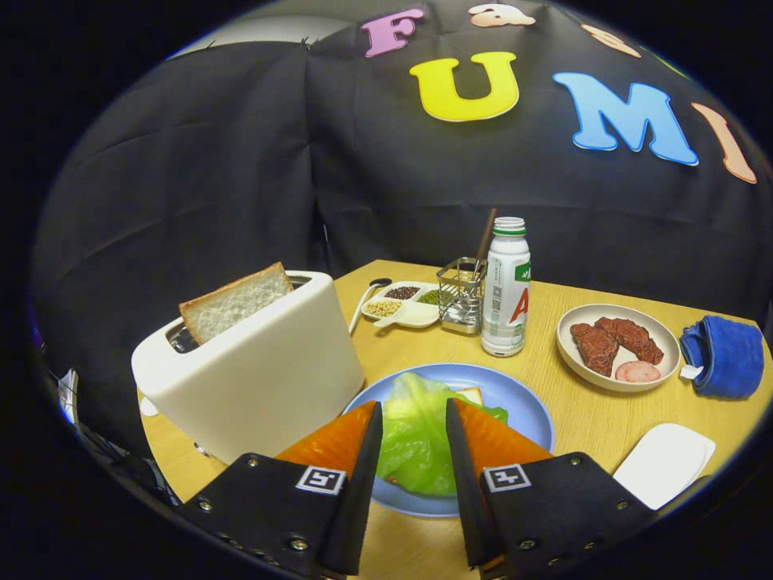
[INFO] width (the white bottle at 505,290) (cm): 5.5
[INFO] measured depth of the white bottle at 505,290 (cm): 30.5
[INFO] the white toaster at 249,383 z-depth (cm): 15.3
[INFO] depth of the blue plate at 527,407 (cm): 22.4
